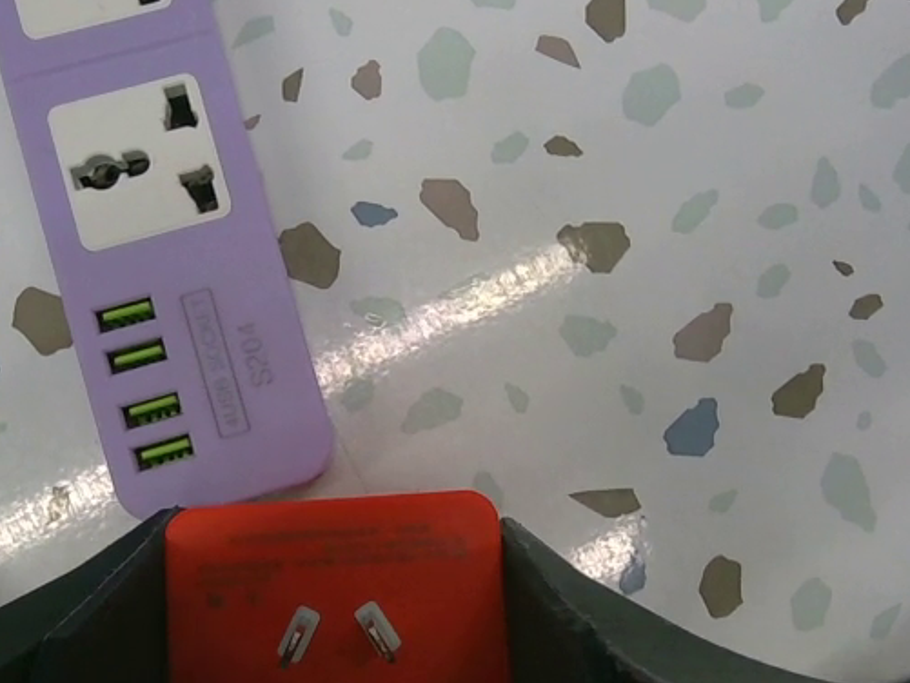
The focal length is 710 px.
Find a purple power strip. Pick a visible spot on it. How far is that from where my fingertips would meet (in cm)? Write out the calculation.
Where the fingertips would meet: pixel (341, 529), depth ≈ 14.8 cm
Purple power strip: pixel (246, 433), depth ≈ 15.3 cm
Ahead = object depth - fingertip depth = 15.3 - 14.8 = 0.5 cm
Right of the fingertips ≈ -2.1 cm
Down from the fingertips ≈ -2.0 cm
Straight-line distance = √(ahead² + right² + down²) = √(0.5² + (-2.1)² + (-2.0)²) = 2.9 cm
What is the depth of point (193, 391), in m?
0.15
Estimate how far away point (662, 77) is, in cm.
19.8
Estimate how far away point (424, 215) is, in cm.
19.1
